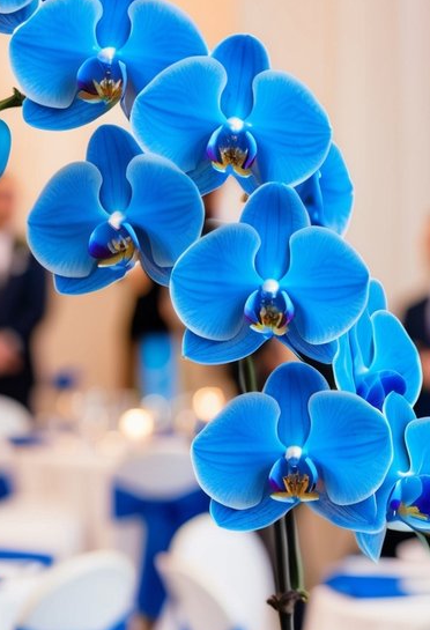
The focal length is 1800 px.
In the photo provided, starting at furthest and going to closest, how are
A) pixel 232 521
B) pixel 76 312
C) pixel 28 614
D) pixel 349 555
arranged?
pixel 76 312
pixel 349 555
pixel 28 614
pixel 232 521

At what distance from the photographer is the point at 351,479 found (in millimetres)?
1388

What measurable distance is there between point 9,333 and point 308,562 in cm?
198

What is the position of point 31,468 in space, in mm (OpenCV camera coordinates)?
(-779, 653, 7630)

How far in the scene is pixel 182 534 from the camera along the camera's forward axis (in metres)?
4.65

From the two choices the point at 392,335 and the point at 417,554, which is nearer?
the point at 392,335

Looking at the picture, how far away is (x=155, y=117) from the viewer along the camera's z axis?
144 cm

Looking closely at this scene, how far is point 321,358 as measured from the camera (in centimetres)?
145

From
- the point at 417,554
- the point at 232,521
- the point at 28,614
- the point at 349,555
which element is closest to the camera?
the point at 232,521

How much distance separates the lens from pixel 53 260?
4.87 feet

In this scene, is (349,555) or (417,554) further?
(349,555)

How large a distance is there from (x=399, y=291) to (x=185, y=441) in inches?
114

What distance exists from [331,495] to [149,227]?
0.26 m

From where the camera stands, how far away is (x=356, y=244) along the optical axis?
975 cm

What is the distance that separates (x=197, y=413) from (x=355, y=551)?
3.55 feet

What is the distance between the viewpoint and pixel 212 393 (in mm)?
8331

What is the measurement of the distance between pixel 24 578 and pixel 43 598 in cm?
121

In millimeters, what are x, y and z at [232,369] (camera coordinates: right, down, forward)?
(16, 48, 1594)

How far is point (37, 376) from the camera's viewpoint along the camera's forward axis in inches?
380

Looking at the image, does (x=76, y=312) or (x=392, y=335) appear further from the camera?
(x=76, y=312)

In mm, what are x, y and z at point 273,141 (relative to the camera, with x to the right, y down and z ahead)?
(47, -138, 1454)

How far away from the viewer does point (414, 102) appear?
10.3 m

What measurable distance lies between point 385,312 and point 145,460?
5353 mm
